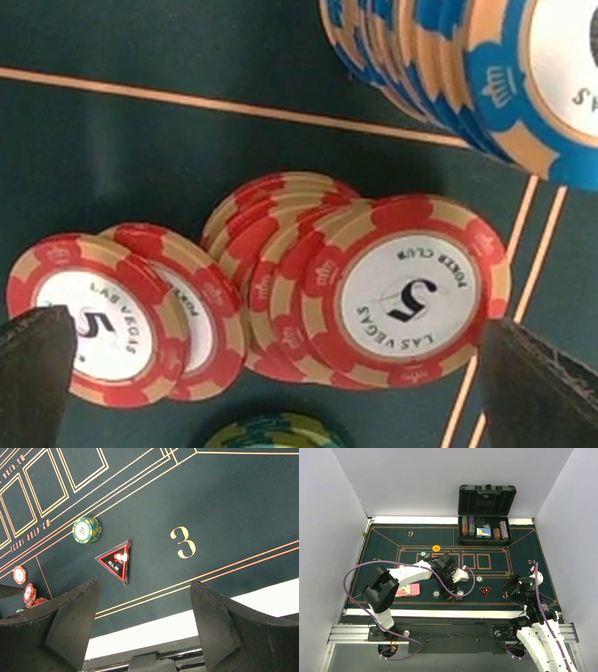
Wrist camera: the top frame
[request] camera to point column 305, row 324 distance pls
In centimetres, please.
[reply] Depth: 14.2 centimetres.
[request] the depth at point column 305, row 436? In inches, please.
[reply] Point column 305, row 436 sits about 7.2 inches away.
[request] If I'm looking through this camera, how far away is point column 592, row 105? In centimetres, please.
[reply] 9.5 centimetres.
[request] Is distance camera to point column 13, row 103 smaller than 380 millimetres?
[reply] yes
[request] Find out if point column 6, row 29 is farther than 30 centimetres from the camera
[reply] no
